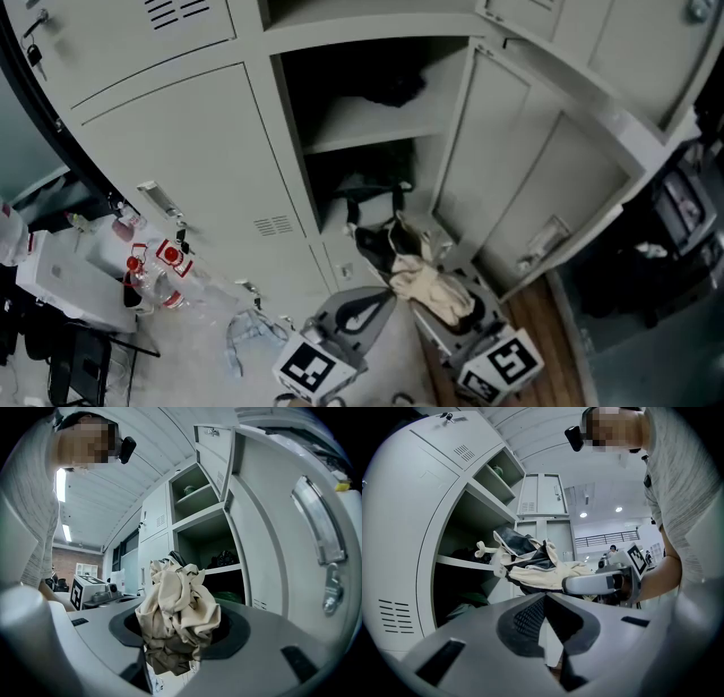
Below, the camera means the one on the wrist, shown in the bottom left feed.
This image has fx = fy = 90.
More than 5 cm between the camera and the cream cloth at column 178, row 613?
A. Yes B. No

A

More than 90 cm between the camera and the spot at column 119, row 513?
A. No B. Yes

B

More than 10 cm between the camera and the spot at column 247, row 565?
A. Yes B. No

A

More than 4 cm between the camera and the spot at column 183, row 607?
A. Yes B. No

A

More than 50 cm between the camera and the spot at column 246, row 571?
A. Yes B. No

B

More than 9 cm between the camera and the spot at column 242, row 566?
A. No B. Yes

B

